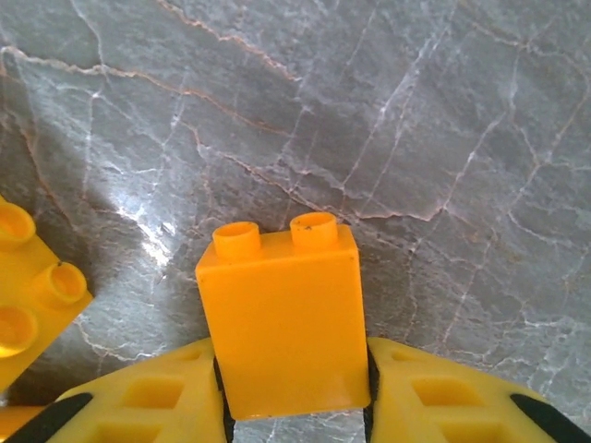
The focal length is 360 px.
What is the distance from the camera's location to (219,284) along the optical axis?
70mm

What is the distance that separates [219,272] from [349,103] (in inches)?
1.68

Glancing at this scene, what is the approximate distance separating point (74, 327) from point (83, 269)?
0.056ft

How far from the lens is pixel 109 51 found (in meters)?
0.070

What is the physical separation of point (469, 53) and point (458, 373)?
0.063 meters

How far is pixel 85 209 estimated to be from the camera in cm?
8.0

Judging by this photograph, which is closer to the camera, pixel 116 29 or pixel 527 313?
pixel 116 29

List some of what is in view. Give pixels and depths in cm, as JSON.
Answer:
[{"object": "counter", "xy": [416, 111], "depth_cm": 7.4}, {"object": "tall orange brick", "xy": [282, 309], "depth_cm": 7.1}]

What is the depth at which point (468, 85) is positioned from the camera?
7.2cm

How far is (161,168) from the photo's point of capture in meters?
0.078

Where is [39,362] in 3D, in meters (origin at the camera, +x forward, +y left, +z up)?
(0.094, 0.068, -0.038)

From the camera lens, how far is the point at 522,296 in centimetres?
8.8

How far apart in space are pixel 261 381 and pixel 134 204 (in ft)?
0.156

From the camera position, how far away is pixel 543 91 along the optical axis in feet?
0.239

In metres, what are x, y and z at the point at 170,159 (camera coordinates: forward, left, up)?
(0.077, 0.028, 0.013)

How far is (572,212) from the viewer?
0.081 m
